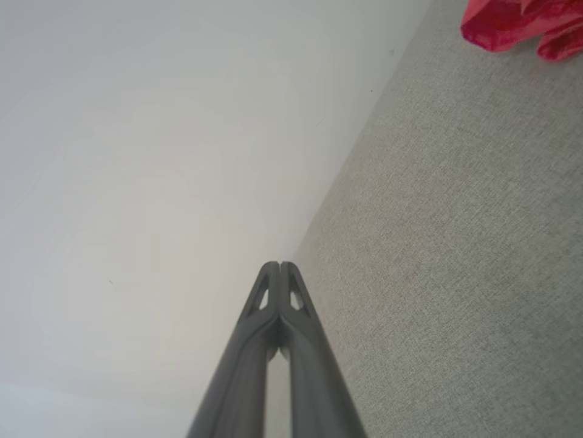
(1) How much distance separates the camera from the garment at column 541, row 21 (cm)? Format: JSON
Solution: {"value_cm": 14.9}
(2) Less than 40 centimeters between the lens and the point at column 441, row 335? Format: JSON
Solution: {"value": true}
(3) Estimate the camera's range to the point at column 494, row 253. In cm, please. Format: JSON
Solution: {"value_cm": 16.4}
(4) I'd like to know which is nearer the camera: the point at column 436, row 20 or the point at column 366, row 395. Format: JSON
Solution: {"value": "point at column 366, row 395"}
